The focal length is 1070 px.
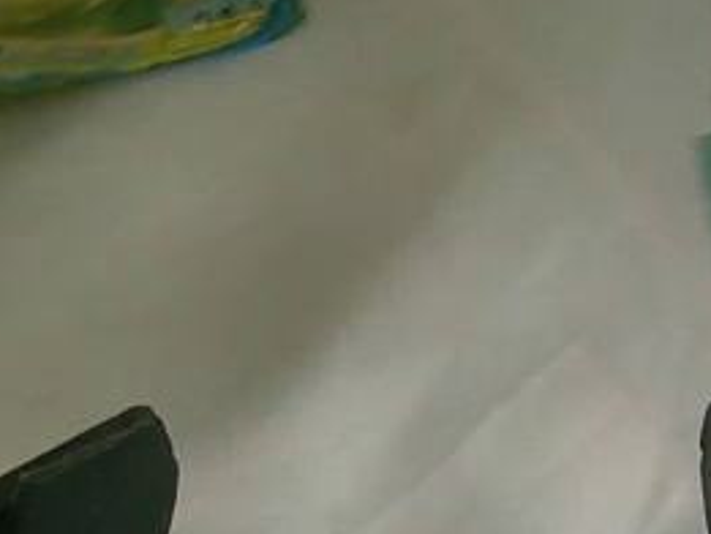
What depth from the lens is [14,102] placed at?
331 millimetres

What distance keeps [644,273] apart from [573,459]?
2.26 inches

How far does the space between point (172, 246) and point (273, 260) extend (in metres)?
0.029

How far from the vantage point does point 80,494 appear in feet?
0.387

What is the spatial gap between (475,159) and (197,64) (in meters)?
0.090

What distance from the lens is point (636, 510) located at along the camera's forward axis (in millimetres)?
282

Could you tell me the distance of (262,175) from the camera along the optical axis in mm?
320

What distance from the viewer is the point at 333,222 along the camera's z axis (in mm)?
314

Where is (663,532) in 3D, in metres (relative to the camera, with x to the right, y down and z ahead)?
(0.083, 0.072, 0.279)

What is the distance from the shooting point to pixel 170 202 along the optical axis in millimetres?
318

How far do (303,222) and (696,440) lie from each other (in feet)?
0.419

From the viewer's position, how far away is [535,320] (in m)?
0.299

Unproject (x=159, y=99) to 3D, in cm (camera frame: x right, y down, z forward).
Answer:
(-5.8, -5.0, 33.1)

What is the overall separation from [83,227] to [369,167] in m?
0.083

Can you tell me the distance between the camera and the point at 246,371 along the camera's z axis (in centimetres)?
29.8

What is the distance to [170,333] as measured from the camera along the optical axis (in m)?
0.303

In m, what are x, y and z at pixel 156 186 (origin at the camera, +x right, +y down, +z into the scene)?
(-0.057, -0.023, 0.320)

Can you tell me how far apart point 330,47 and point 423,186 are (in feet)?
0.183
